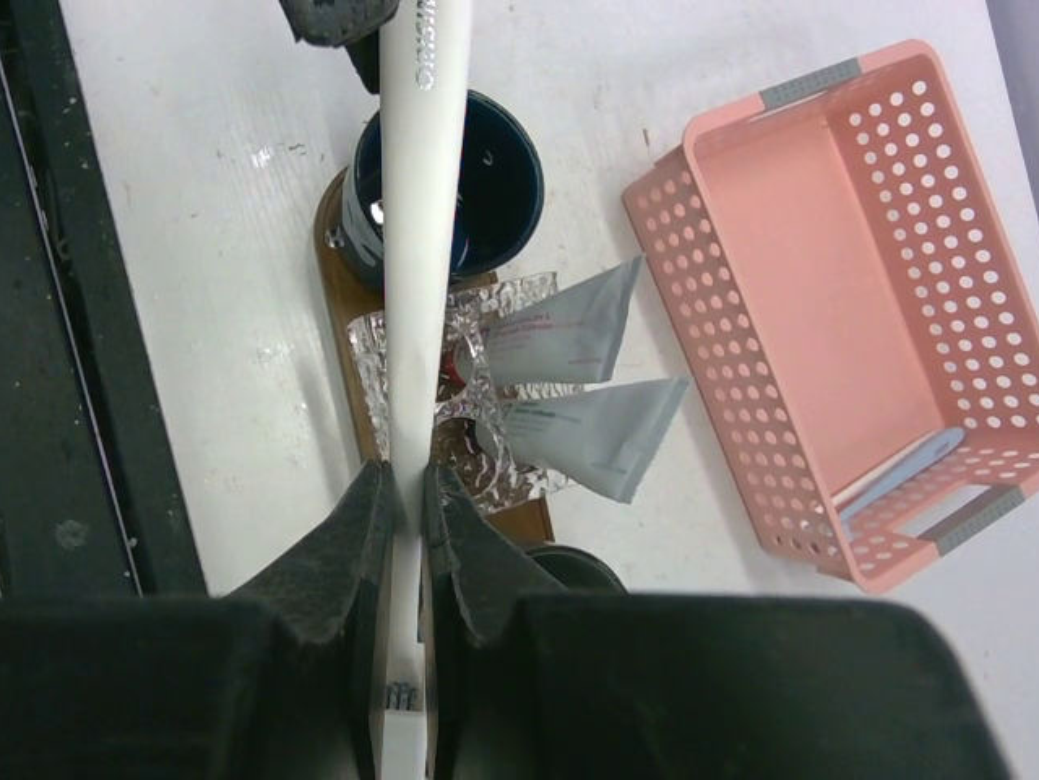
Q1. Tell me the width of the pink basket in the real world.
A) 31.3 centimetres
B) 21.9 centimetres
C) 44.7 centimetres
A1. B

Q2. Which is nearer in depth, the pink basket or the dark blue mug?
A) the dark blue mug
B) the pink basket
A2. A

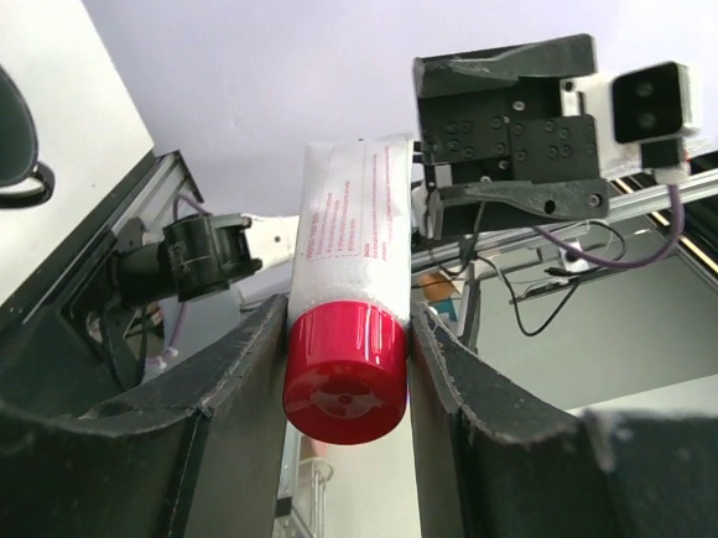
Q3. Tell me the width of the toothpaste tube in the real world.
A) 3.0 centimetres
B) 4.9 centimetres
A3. A

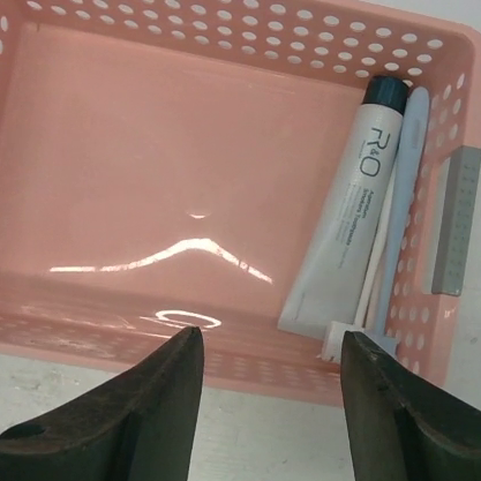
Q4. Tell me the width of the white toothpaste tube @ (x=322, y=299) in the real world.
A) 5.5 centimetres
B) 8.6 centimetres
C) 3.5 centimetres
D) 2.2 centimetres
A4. C

